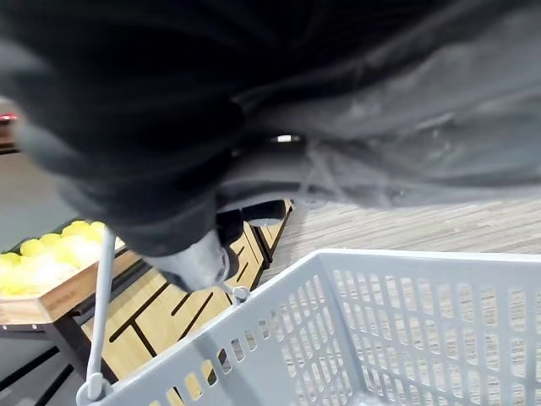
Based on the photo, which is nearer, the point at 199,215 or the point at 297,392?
the point at 199,215

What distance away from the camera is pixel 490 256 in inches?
7.51

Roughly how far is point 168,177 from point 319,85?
42 millimetres

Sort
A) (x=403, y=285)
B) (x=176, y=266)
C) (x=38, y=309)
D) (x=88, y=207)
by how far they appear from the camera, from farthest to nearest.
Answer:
(x=38, y=309)
(x=403, y=285)
(x=176, y=266)
(x=88, y=207)

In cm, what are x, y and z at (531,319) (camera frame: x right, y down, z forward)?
(19.6, 7.8, 18.2)

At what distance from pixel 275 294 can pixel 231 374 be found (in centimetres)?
8.0

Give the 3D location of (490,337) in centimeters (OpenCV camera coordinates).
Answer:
(17.8, 9.8, 19.8)

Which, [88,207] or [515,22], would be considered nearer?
[515,22]

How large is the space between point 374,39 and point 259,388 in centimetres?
28.6

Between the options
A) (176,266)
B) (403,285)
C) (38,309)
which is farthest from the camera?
(38,309)

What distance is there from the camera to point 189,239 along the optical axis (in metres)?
0.079

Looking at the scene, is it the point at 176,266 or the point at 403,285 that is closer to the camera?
the point at 176,266

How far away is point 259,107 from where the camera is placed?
0.067 m

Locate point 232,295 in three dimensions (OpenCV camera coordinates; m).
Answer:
(-0.030, 0.079, 0.245)

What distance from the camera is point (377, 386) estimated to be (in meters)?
0.319

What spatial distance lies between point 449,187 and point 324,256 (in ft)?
0.781

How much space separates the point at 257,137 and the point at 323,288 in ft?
0.838

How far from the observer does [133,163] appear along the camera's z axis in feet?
0.185

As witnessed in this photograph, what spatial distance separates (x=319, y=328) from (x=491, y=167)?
0.879 ft

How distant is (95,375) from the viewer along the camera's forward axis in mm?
172

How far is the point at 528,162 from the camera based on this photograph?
52 mm

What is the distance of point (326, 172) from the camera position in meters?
0.070

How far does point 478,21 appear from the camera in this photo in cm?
4.4
